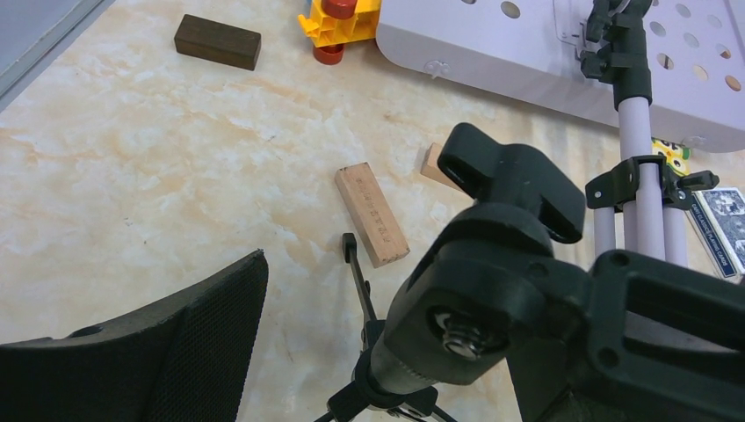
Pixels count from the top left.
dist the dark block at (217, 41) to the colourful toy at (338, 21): 9.6cm.
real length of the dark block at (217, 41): 6.2cm.
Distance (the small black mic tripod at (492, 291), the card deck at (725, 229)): 41.6cm.
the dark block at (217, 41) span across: 3.1cm.
